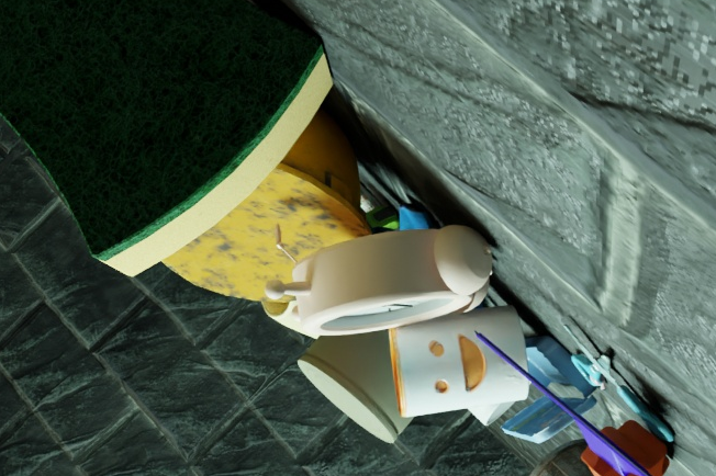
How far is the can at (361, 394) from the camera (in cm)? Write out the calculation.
Edge pixels: (316, 339), (410, 421)
Real span across the view ≈ 12.4 cm
Span in the image = √((410 − 316)² + (421 − 339)²) = 125 px
Focal length ≈ 1010 px
Distance from the camera = focal length × real span ÷ span in the image = 1010 × 12.4 ÷ 125 = 100.2 cm
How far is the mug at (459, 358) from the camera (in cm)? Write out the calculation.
Edge pixels: (391, 364), (527, 364)
Real span across the view ≈ 11.2 cm
Span in the image = 527 − 391 = 136 px
Distance from the camera = focal length × real span ÷ span in the image = 1010 × 11.2 ÷ 136 = 83.2 cm
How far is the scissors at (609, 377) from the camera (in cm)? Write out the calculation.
Edge pixels: (563, 325), (675, 437)
Real span across the view ≈ 11.4 cm
Span in the image = √((675 − 563)² + (437 − 325)²) = 158 px
Distance from the camera = focal length × real span ÷ span in the image = 1010 × 11.4 ÷ 158 = 72.9 cm
